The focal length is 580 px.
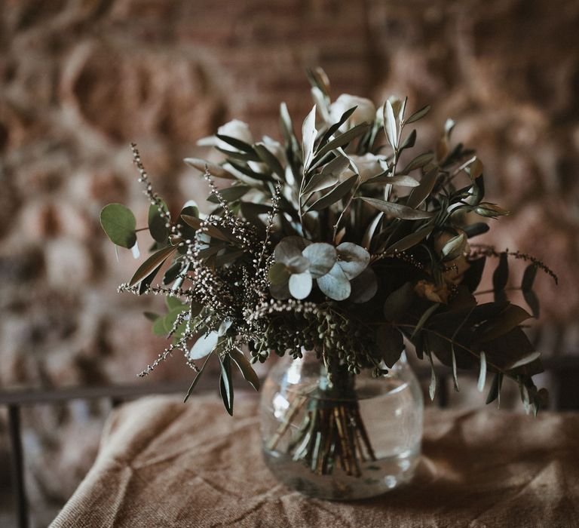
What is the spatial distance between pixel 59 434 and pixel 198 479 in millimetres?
884

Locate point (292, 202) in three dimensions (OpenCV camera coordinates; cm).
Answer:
(0, -8, 74)

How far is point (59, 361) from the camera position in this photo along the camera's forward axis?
1493mm

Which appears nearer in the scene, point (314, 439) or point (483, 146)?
point (314, 439)

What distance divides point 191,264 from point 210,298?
53mm

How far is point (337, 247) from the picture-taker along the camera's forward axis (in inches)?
23.5

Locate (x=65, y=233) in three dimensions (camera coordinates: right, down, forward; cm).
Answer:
(-57, -8, 147)

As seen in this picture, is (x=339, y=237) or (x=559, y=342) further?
(x=559, y=342)

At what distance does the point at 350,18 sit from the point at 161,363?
3.20 ft

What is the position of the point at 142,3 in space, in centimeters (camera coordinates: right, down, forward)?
(-36, -63, 140)

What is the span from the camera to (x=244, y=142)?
0.70 m

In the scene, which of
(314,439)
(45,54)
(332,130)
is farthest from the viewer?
(45,54)

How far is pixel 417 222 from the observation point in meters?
0.66

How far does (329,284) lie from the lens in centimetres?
58

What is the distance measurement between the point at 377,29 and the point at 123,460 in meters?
1.15

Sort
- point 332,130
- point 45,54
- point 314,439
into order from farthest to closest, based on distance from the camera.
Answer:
point 45,54
point 314,439
point 332,130

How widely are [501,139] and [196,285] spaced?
3.62 feet

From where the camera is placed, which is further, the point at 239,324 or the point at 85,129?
the point at 85,129

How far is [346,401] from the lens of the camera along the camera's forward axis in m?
0.73

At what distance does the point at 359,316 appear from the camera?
663 millimetres

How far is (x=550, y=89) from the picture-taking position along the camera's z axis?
4.66ft

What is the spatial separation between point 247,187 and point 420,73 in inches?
35.5

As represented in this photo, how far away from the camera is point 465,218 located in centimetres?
78
